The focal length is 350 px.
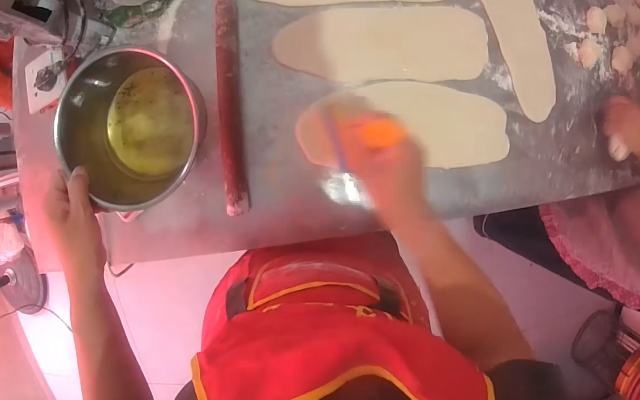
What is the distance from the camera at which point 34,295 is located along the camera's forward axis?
1.187 metres

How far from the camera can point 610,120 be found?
45.2cm

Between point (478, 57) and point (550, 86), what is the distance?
0.152 meters

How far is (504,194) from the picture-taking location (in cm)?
50.7

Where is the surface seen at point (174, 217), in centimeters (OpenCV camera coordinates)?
(-21.8, 2.5, 48.8)

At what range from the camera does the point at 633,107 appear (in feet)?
1.314

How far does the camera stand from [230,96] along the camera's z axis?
441 millimetres

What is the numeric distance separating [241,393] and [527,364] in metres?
0.257

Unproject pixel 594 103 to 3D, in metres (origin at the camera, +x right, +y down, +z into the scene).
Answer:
(0.522, -0.190, 0.490)

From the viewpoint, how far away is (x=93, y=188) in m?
0.354

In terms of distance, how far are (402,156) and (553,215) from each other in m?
0.675

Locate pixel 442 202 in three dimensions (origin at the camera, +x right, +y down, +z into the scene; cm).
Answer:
(18.6, 0.2, 50.5)

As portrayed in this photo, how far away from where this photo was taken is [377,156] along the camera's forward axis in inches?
13.35

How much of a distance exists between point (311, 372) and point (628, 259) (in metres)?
0.733

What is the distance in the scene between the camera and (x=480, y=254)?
4.709 ft

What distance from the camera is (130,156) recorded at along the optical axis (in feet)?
1.213
